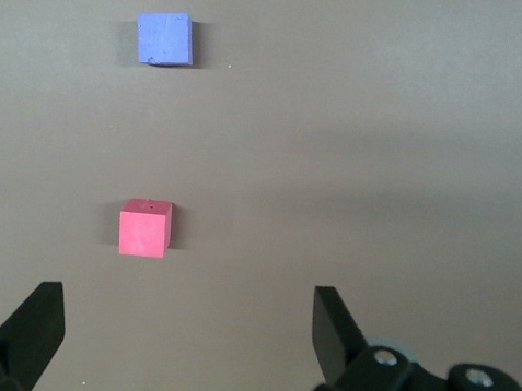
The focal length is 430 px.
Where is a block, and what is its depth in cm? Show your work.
Pixel: (164, 31)
Edge pixels: (138, 39), (192, 39)
Span in the image = 192 - 138 = 54 px
Physical span: about 6.5 cm
Distance = focal length * physical span / span in the image = 430 * 6.5 / 54 = 51.8 cm
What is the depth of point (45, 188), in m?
0.607
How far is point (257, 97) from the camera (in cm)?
57.7
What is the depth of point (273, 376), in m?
0.640
